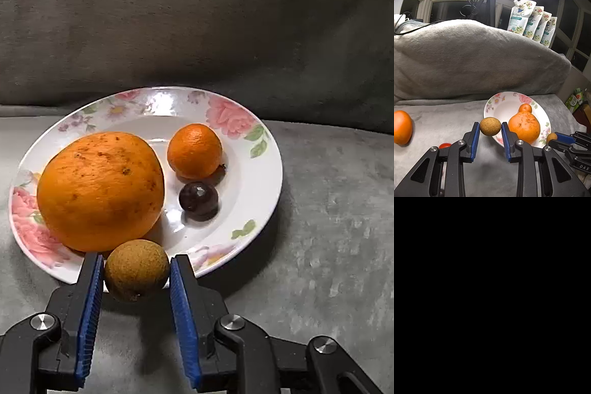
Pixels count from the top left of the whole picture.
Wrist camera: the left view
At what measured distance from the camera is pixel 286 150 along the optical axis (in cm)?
23.7

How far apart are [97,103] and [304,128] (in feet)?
0.584

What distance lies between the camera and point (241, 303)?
0.158 meters

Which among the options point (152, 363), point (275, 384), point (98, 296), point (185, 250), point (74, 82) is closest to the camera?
point (275, 384)

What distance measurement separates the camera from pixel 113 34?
0.221 meters

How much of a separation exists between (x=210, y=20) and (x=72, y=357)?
22.8cm

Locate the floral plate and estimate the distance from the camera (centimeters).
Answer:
(262, 188), 17.9 centimeters

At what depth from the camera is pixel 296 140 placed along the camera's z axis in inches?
9.62

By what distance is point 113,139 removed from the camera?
162mm

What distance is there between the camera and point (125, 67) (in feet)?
0.803

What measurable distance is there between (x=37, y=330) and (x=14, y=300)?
0.118 metres

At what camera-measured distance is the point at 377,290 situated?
0.156 metres

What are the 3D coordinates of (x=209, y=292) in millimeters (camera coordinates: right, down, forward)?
(5, 31, 100)

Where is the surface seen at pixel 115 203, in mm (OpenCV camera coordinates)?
(-38, 3, 145)

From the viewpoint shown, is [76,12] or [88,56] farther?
[88,56]

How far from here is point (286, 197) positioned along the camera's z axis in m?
0.206

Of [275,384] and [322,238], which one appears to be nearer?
[275,384]

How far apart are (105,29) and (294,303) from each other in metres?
0.235
